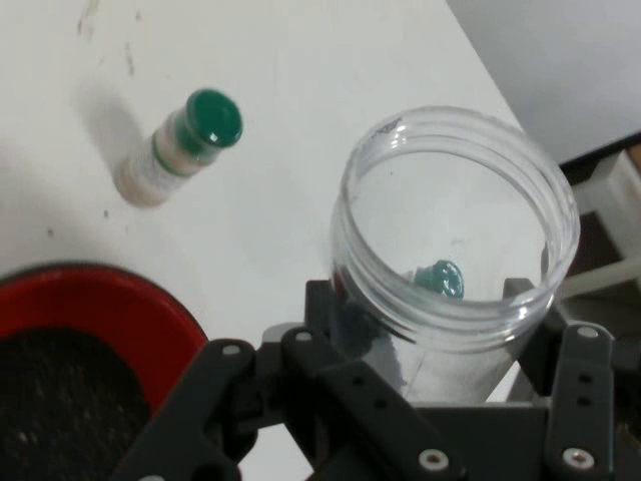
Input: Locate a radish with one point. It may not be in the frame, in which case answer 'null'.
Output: null
Input: Could you estimate how far point <206, 222> is from the camera (inches)?
Output: Around 17.6 inches.
